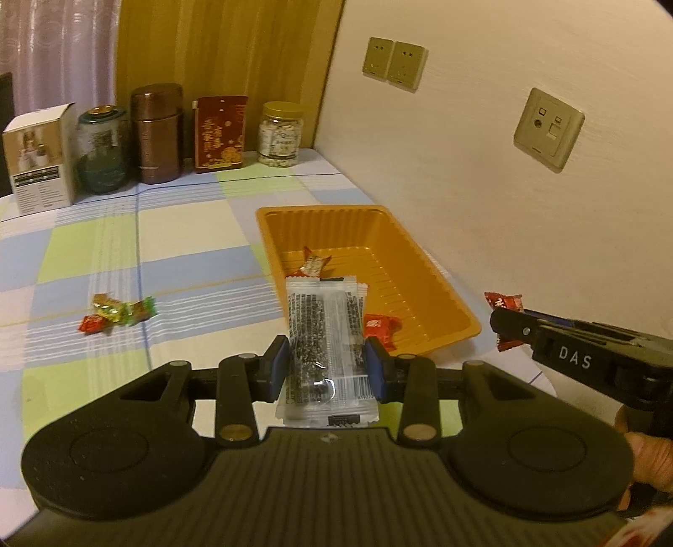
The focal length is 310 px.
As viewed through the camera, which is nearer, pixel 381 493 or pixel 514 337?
pixel 381 493

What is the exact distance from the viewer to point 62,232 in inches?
15.54

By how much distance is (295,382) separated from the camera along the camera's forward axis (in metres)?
0.14

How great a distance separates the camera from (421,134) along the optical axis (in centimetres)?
49.9

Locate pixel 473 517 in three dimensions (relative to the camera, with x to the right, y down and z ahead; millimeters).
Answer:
(24, 41, 35)

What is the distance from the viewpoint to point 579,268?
0.31m

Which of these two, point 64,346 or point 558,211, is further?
point 558,211

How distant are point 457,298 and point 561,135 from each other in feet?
0.83

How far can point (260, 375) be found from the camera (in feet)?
0.32

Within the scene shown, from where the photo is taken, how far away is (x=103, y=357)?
27.5 cm

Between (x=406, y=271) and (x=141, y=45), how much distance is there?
0.66m

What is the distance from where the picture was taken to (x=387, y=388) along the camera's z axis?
0.321 ft

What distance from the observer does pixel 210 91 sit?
0.58 meters

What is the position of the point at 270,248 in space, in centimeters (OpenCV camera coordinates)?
(-6.8, -2.2, 37.2)

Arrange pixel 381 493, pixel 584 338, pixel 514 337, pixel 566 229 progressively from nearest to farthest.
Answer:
pixel 381 493 < pixel 584 338 < pixel 514 337 < pixel 566 229

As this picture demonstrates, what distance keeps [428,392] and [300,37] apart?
30.00 inches

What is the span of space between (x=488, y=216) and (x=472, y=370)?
0.40 m

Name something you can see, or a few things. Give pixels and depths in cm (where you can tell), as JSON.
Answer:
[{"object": "clear packet", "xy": [324, 337]}, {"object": "desk", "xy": [189, 236], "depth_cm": 45.8}, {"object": "orange tray", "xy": [425, 269], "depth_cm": 40.5}]
